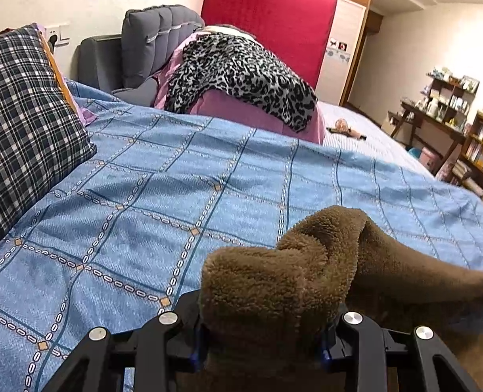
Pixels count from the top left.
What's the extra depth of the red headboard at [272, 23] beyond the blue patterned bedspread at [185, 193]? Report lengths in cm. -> 224.9
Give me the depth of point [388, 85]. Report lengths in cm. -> 361.1
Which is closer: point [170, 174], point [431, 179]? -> point [170, 174]
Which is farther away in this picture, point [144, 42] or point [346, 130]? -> point [346, 130]
